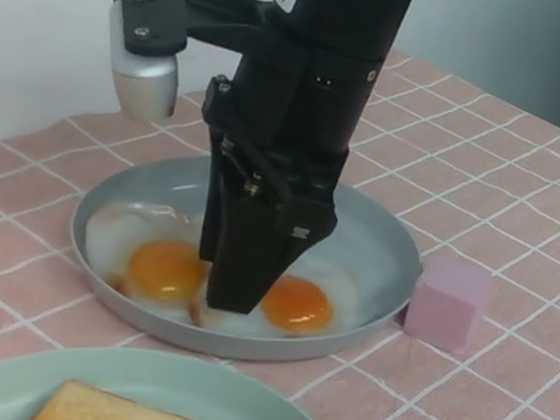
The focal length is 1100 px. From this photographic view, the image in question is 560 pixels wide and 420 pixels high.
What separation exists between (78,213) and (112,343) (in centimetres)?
9.6

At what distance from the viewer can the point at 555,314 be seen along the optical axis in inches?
26.01

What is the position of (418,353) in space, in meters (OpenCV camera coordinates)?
(0.075, 0.079, 0.599)

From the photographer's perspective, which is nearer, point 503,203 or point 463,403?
point 463,403

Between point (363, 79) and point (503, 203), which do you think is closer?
point (363, 79)

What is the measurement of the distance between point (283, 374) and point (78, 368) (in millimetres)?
109

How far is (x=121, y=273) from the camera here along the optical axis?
60.4 centimetres

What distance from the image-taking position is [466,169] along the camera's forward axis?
32.63 inches

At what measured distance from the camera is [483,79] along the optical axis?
1.117 meters

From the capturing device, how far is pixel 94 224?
63.9 centimetres

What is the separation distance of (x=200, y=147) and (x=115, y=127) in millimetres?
57

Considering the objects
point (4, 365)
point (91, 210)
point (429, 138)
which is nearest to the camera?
point (4, 365)

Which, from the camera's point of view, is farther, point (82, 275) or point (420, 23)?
point (420, 23)

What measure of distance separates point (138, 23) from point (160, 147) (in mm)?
263

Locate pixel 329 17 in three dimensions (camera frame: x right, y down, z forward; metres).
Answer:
(0.021, -0.084, 0.484)

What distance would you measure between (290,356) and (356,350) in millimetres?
41

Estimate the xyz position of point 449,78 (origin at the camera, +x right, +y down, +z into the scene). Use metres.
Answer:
(0.155, -0.122, 1.007)

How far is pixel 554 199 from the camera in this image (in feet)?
2.670

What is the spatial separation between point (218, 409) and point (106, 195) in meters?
0.189

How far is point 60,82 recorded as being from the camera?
28.82 inches

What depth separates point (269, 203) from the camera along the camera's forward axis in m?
0.528

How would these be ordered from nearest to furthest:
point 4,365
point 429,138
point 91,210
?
point 4,365
point 91,210
point 429,138

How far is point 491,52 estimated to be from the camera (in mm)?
1101
